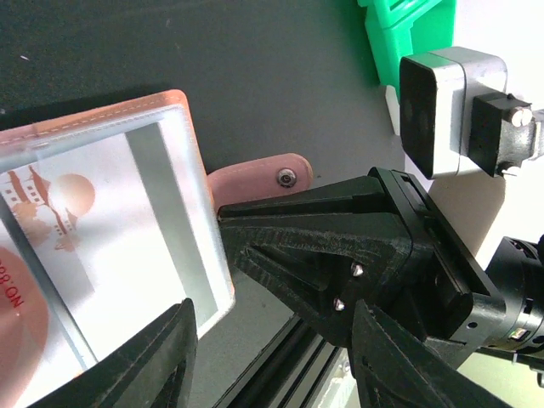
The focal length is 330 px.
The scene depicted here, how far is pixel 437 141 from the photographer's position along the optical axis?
117 millimetres

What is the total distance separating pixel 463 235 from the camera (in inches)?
5.23

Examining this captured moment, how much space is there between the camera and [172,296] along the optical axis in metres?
0.127

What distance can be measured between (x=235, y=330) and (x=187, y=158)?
106mm

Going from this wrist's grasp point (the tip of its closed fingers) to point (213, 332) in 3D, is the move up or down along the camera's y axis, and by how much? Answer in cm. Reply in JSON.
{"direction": "down", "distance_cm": 3.1}

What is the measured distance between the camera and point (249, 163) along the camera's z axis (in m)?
0.156

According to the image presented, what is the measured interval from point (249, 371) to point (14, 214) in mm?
172

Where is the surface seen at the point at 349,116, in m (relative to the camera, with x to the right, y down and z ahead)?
(0.075, -0.088, 0.327)

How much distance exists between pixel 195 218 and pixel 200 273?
0.023m

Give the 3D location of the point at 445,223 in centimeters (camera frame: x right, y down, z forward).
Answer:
(7.3, 0.7, 14.0)

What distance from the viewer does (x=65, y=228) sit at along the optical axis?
0.297 ft

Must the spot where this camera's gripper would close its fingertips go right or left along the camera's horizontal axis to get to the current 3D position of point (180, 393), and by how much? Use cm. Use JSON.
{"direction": "left", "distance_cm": 2.5}

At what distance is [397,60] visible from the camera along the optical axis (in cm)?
34.9

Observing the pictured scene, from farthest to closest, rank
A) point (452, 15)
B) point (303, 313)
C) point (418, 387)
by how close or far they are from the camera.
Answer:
point (452, 15)
point (303, 313)
point (418, 387)

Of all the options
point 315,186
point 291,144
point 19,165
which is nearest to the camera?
point 19,165

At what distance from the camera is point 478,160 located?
0.368 feet

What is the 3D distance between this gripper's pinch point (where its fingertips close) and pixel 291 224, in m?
0.051

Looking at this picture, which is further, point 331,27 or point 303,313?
point 331,27

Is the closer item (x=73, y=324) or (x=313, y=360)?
(x=73, y=324)

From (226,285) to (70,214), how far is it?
0.074 meters

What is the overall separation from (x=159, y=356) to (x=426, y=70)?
11.9 cm

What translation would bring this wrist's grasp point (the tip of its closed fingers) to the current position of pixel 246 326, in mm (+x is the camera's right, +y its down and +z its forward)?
(-16, 37, 99)

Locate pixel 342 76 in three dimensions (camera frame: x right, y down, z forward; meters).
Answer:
(0.064, -0.120, 0.305)

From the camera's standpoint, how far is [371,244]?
0.126 m

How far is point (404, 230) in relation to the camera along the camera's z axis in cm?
12.9

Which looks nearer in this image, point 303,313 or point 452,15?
point 303,313
